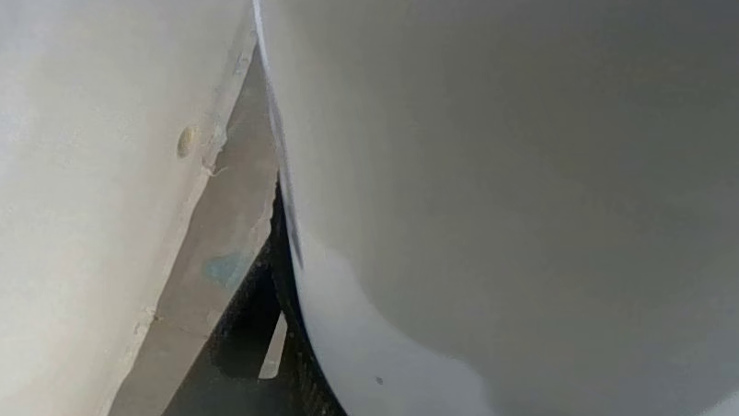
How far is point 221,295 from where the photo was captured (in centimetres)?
35.2

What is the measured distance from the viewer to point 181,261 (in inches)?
14.04

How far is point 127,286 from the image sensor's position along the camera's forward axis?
0.32 m

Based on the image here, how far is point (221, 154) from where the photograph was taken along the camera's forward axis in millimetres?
368

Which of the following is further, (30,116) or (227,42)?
(227,42)

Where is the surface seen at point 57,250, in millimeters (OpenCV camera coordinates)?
(-137, 19, 264)

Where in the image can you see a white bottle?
[604,183]

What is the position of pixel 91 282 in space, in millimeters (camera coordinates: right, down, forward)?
(-136, 36, 291)

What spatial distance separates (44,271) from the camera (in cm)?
26.1

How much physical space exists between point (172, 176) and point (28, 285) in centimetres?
9.7

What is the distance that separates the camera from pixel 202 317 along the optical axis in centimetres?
34.9

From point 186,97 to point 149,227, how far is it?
7.3 cm

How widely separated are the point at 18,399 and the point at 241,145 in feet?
0.59

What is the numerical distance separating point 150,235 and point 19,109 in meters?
0.11

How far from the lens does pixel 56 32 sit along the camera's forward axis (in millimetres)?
228

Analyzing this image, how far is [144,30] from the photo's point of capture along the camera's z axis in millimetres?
271

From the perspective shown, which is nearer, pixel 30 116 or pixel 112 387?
pixel 30 116
